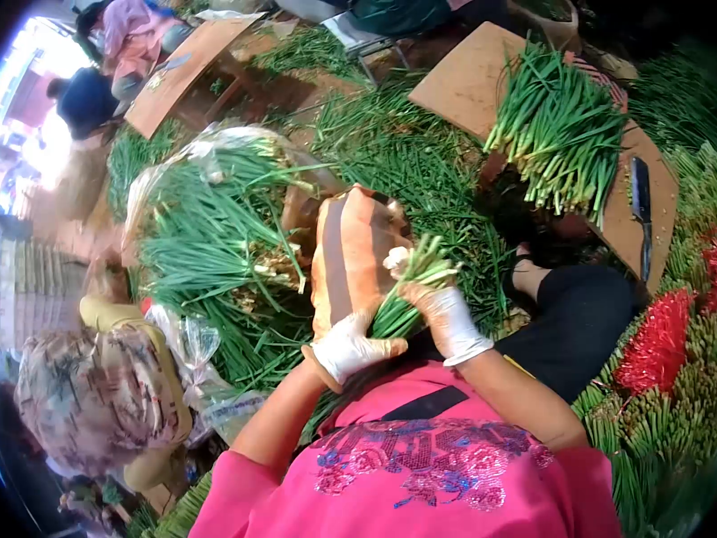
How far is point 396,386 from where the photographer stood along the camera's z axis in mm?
332

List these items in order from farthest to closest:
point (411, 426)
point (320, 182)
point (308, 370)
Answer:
point (320, 182) → point (308, 370) → point (411, 426)

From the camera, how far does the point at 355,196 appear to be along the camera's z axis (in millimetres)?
428

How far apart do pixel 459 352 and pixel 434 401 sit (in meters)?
0.07

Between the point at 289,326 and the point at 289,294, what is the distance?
73 mm

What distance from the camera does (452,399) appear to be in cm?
28.8

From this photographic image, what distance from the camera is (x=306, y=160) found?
0.52 meters

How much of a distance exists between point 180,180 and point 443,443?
29.14 inches

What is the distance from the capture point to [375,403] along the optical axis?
12.60 inches

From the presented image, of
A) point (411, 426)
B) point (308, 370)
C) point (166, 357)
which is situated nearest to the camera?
point (411, 426)

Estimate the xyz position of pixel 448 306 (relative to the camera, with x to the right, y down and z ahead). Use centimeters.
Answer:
(10.0, 4.2, 29.3)

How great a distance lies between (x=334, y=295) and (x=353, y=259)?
0.06 meters

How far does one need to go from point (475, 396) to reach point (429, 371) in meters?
0.07

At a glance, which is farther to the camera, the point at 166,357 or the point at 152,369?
the point at 166,357

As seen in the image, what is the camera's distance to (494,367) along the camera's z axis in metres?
0.27

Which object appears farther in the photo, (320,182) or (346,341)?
(320,182)

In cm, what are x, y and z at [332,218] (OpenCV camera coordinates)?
(-4.1, -7.7, 41.8)

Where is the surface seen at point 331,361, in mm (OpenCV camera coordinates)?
(-31, 107, 304)

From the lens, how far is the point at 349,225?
0.40 m

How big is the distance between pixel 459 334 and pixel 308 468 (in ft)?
0.69

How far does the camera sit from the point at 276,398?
298 mm

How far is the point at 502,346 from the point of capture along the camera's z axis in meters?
0.40
